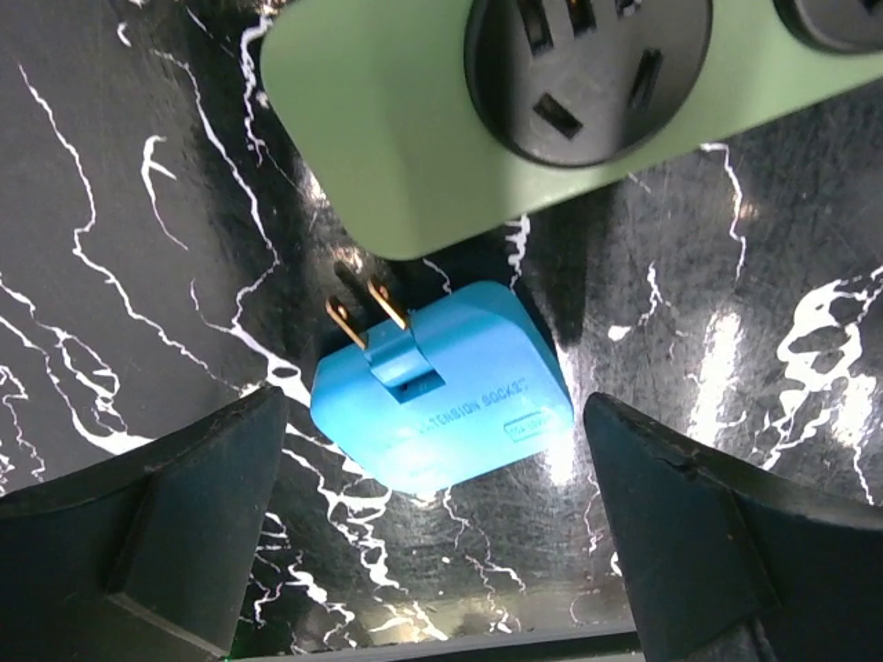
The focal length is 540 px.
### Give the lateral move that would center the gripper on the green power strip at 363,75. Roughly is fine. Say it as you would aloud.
one centimetre to the left

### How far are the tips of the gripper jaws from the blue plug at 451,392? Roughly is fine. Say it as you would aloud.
one centimetre

